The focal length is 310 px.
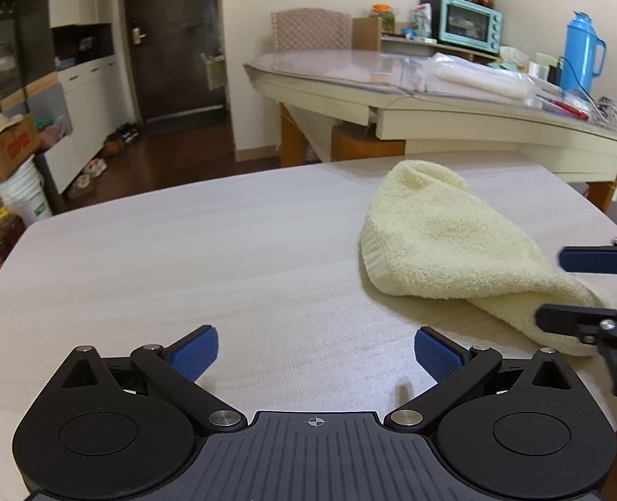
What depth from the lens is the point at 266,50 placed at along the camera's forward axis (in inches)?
56.76

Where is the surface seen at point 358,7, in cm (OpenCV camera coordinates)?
(26.9, -135.7, 131.5)

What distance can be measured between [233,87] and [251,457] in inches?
73.41

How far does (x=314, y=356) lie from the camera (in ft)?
0.56

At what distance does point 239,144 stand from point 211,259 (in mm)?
1755

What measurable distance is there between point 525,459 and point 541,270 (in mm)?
159

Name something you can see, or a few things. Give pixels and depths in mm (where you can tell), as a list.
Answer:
- teal oven (472, 20): 1191 mm
- pale yellow towel (451, 245): 206 mm
- light wooden table (190, 250): 249 mm
- blue thermos (579, 51)

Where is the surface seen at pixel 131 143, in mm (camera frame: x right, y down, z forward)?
(-1598, -966, 2348)

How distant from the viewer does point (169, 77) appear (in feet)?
8.35

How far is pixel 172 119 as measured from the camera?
8.995ft

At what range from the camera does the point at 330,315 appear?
194 millimetres

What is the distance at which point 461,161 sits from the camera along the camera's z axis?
0.38 metres

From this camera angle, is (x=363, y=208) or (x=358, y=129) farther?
(x=358, y=129)

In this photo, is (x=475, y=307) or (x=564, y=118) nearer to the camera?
(x=475, y=307)

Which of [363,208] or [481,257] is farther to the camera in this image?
[363,208]

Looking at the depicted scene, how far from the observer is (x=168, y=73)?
2519mm

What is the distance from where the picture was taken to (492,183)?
0.33 metres

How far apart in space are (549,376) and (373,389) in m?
0.10
